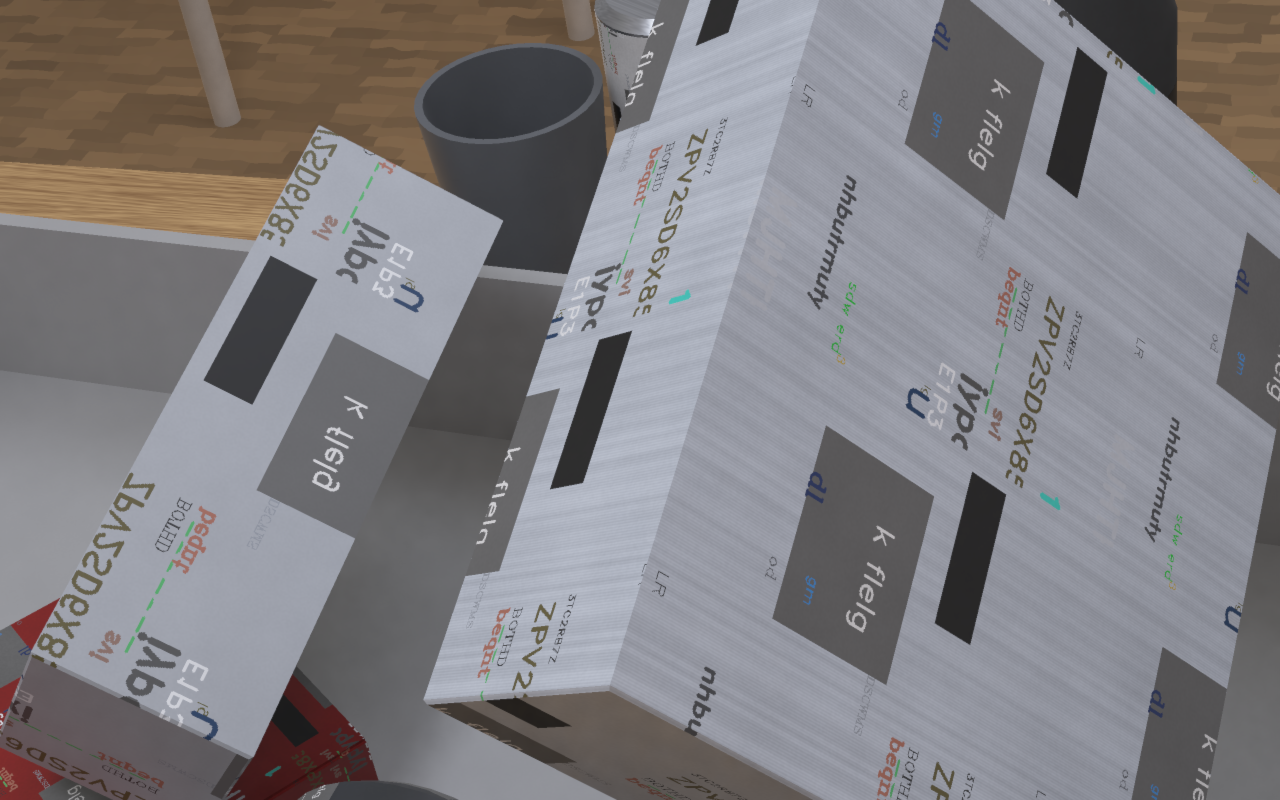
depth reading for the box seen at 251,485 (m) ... 0.62
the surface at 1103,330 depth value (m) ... 0.52
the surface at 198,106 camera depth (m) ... 2.38
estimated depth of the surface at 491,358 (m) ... 0.78
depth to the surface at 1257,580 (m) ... 0.70
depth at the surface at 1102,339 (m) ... 0.52
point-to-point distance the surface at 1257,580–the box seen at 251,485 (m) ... 0.31
